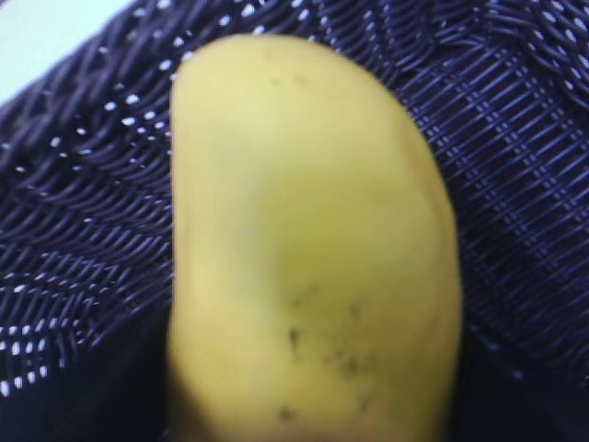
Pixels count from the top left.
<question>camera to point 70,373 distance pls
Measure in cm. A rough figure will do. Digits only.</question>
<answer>8</answer>
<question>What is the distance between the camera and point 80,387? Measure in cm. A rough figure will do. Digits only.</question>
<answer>8</answer>
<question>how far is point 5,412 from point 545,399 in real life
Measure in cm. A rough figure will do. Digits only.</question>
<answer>8</answer>
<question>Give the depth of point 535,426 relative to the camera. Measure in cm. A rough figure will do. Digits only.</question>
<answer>7</answer>
